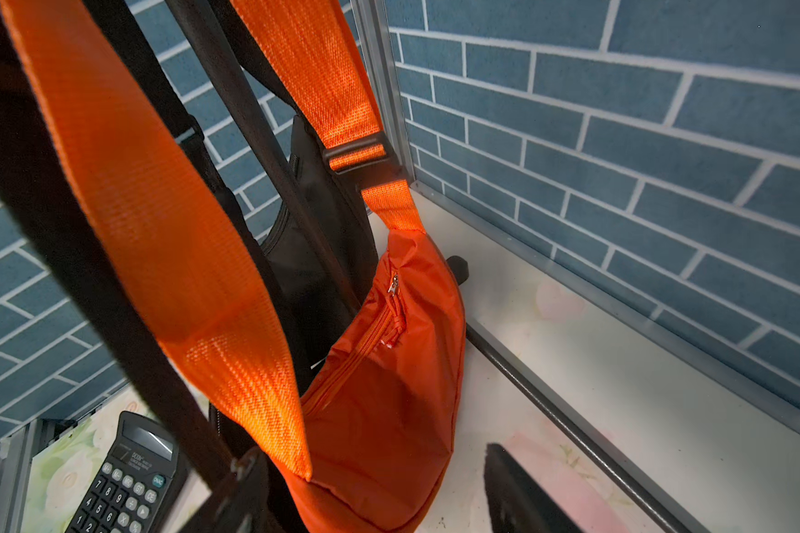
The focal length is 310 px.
Looking at the image, how far left or right of the fingertips is the hanging orange bag @ [389, 379]? [cm]
right by 2.0 cm
Tell me the distance between the camera and the hanging orange bag @ [389, 379]. [cm]
29.1 cm
